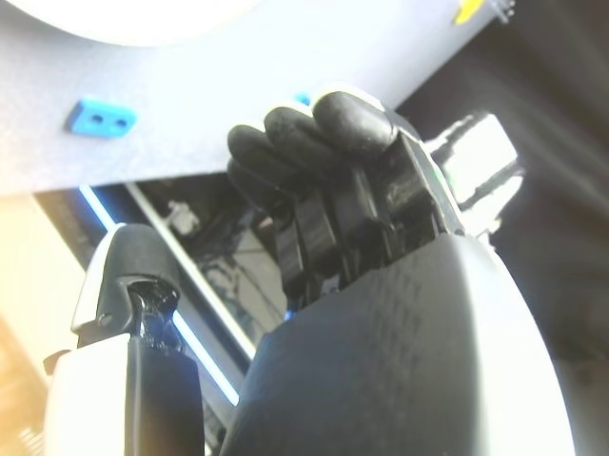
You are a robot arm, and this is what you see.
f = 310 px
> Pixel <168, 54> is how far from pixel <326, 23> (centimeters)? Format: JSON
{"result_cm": 16.3}
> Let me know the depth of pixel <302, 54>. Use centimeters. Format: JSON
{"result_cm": 32.3}
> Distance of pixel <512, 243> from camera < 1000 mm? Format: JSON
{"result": true}
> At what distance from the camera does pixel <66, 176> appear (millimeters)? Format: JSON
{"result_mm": 252}
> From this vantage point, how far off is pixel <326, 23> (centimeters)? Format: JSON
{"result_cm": 30.7}
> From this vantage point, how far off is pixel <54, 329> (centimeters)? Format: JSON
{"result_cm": 41.8}
